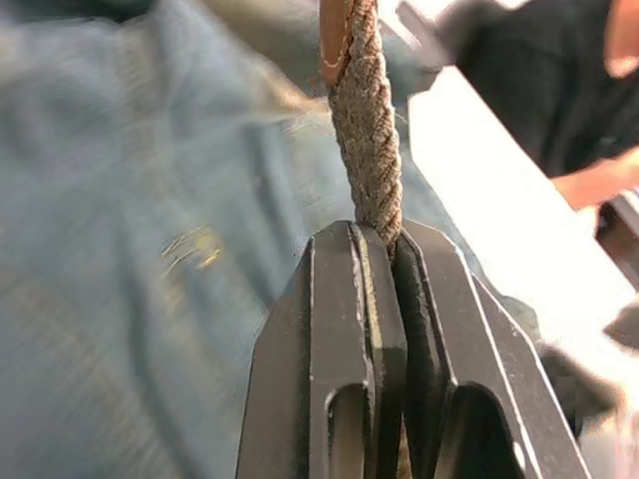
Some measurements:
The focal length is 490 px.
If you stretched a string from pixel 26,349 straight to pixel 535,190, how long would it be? ~518 mm
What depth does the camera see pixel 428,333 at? ~62 mm
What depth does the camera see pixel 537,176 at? ~601 mm
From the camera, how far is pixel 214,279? ~234 mm
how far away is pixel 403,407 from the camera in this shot ~64 mm
